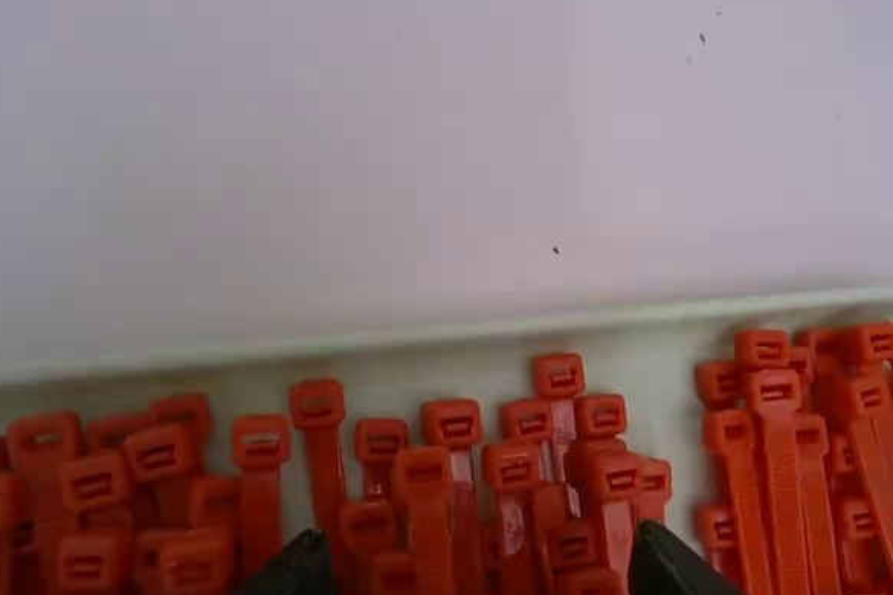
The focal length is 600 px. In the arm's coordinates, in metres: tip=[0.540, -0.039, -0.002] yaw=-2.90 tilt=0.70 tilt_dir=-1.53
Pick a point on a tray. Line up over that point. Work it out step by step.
Tray: at (640, 350)
Going straight down, the gripper lands at: (473, 549)
Offset right in the image ≈ 0.036 m
Offset up in the image ≈ 0.037 m
Image right, in the arm's axes = (cos(yaw), sin(yaw)) = (cos(-2.90), sin(-2.90)) = (-0.971, -0.239)
Image up, in the arm's axes = (-sin(yaw), cos(yaw)) = (0.239, -0.971)
Move = offset right × image right + offset up × image up = 0.036 × (-0.971, -0.239) + 0.037 × (0.239, -0.971) = (-0.026, -0.045) m
Target = tip + move = (0.540, -0.039) + (-0.026, -0.045) = (0.514, -0.084) m
Distance to move = √((-0.026)² + (-0.045)²) = 0.052 m
Already lined up (within 0.02 m)? 0.052 ≥ 0.02, so no
